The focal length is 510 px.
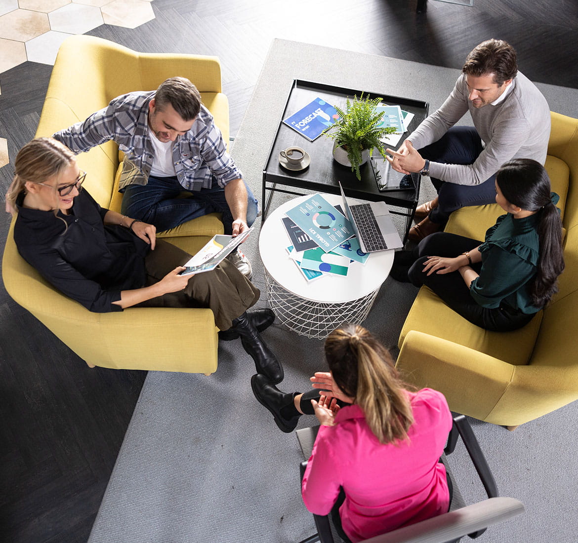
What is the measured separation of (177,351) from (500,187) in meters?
1.50

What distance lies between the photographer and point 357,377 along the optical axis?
1364 mm

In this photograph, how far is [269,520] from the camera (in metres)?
2.14

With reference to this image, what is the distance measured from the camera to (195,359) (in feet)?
7.27

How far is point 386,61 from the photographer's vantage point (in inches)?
161

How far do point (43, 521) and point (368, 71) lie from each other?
3642mm

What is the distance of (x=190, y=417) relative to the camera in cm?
238

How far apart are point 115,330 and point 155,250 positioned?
0.46 m

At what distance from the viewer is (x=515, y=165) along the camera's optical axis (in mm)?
2035

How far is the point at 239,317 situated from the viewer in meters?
2.42

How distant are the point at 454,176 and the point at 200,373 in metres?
1.64

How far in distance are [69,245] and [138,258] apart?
1.14 feet

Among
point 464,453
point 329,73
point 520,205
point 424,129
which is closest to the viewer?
point 520,205

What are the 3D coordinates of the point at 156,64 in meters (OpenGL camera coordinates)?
(-0.75, 1.17, -2.87)

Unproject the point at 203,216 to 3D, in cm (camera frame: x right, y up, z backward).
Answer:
(-44, 28, -262)

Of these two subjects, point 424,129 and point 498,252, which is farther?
point 424,129

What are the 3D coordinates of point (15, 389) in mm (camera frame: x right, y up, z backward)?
(-1326, -570, -2447)

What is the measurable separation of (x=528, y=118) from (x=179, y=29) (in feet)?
9.79

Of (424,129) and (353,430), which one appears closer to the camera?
(353,430)

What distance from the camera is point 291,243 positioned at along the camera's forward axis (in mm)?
2475

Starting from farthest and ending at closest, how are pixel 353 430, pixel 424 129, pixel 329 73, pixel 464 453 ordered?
1. pixel 329 73
2. pixel 424 129
3. pixel 464 453
4. pixel 353 430

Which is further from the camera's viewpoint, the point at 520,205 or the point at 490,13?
the point at 490,13

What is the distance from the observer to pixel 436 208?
2875mm
